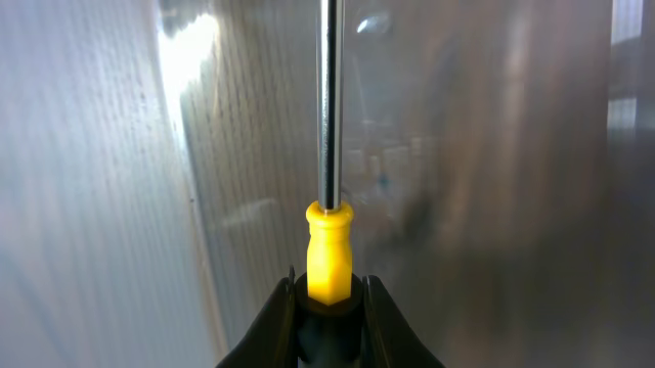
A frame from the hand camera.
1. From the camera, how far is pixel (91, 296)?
15.6 centimetres
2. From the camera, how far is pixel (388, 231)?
13.2 centimetres
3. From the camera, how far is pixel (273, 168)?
13.3 centimetres
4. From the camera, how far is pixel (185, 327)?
15.3 centimetres
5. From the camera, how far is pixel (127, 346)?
16.0 centimetres
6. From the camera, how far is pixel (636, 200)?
11.9 centimetres
